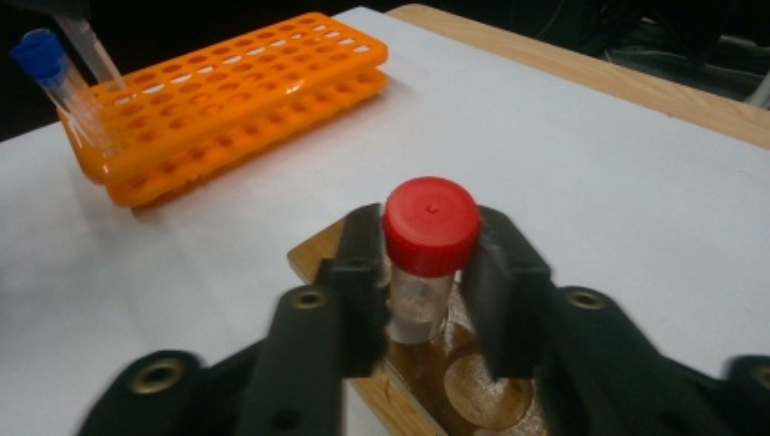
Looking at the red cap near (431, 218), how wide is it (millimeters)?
18
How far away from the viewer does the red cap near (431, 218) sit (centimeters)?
7.4
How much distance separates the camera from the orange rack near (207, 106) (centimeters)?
28.6
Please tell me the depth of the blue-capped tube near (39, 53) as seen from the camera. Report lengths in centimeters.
20.2
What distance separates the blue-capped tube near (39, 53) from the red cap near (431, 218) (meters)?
0.242
